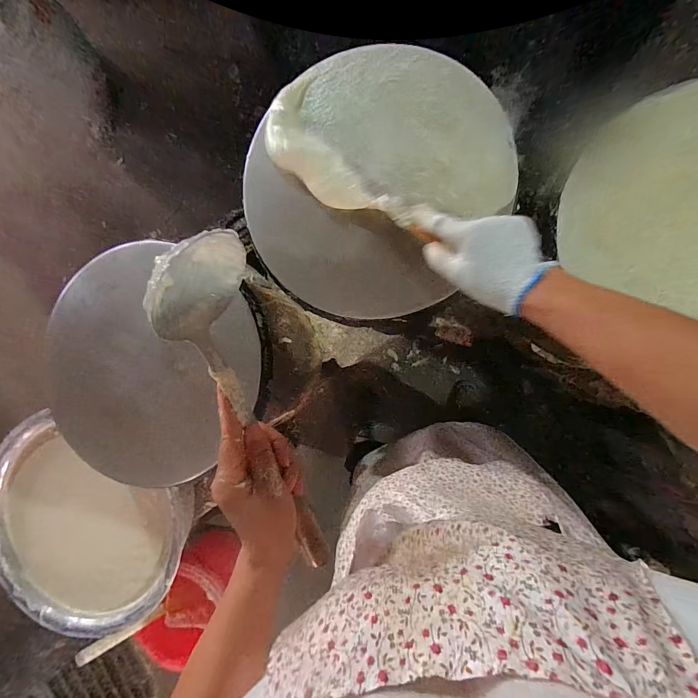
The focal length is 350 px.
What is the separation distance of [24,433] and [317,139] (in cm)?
86.9

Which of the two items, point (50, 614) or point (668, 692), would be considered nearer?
point (668, 692)

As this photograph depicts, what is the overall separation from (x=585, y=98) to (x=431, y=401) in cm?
101.4

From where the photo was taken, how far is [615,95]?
2.200 feet

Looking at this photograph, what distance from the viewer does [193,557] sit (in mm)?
920

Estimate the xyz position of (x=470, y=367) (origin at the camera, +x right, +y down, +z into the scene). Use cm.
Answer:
(46.1, 6.9, 133.3)

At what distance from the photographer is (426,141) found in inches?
18.75

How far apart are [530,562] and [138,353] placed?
59.8 cm

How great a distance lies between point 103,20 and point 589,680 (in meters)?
2.349

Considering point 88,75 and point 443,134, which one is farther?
point 88,75

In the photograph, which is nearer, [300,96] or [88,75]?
[300,96]

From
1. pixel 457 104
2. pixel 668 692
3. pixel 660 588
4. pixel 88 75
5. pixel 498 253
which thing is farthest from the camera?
pixel 88 75

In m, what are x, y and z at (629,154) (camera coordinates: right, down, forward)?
(0.359, -0.249, 0.449)

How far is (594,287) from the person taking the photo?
32.1 centimetres

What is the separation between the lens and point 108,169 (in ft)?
5.358

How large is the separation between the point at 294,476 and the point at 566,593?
0.750 feet

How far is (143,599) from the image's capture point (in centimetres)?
72.6

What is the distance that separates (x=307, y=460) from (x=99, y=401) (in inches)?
36.23

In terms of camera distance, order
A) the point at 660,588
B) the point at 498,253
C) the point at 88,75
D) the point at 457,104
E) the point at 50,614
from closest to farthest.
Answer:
the point at 660,588 → the point at 498,253 → the point at 457,104 → the point at 50,614 → the point at 88,75

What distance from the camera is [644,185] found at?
44.7 centimetres

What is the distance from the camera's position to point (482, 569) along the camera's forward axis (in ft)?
0.721

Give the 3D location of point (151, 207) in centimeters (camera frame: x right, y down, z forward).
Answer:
(-98.8, -70.8, 175.3)

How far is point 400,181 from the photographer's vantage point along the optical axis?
469 mm
